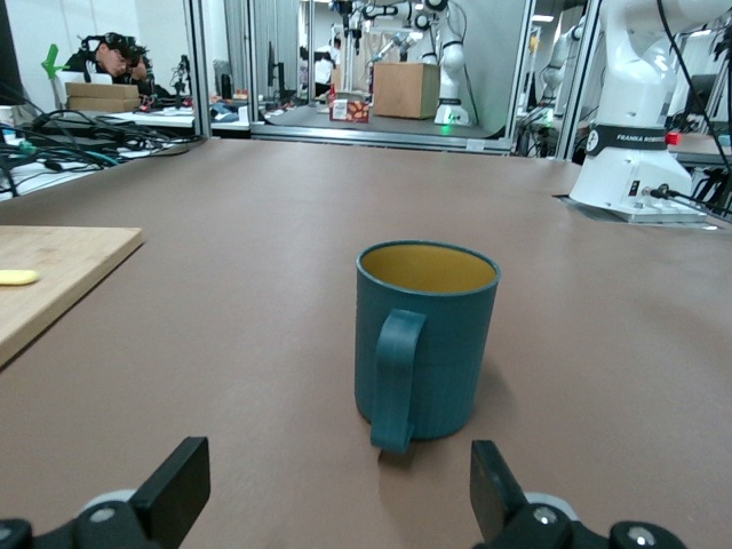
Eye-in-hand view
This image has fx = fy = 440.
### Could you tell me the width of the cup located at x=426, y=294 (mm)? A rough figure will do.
about 71 millimeters

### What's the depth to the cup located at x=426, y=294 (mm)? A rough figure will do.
about 207 millimeters

